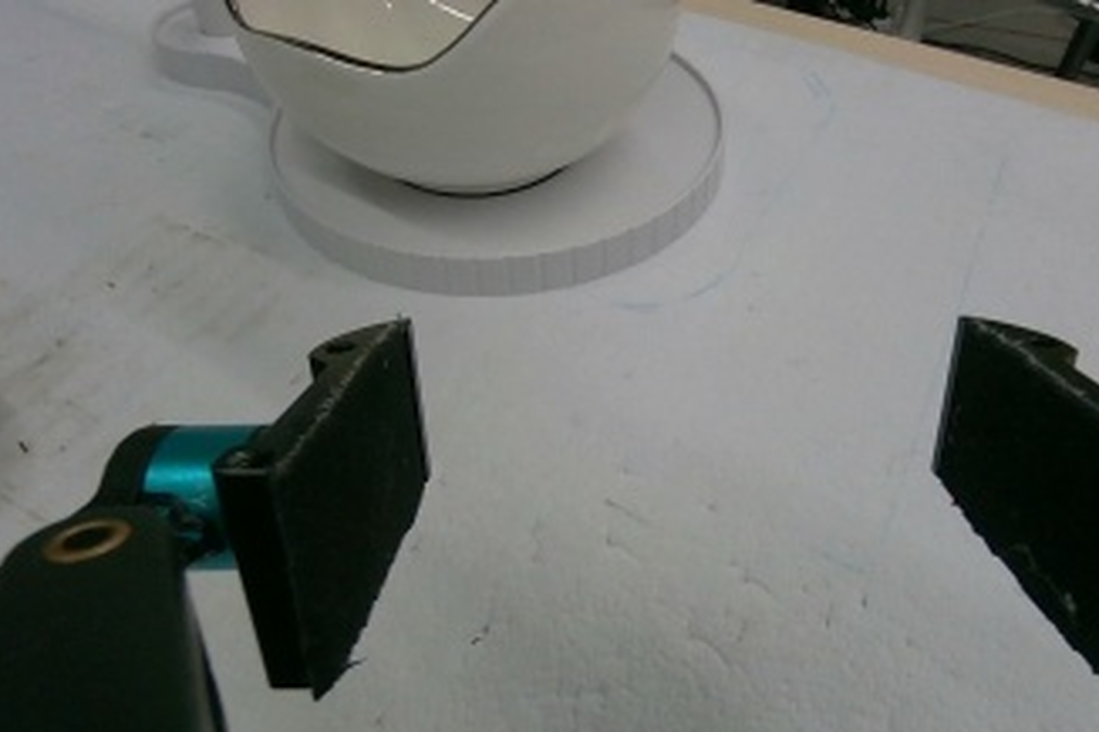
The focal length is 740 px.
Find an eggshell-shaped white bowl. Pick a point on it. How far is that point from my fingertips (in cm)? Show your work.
Where the fingertips would meet: at (680, 447), depth ~ 11.2 cm
Eggshell-shaped white bowl: at (466, 102), depth ~ 18.9 cm
Forward = object depth - fingertip depth = 18.9 - 11.2 = 7.7 cm
Right of the fingertips ~ -4.9 cm
Down from the fingertips ~ -8.4 cm
Total distance = sqrt(forward**2 + right**2 + down**2) = sqrt(7.7**2 + (-4.9)**2 + (-8.4)**2) = 12.4 cm
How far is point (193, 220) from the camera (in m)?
0.250
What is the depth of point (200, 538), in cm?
7.7
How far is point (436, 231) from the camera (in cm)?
23.0
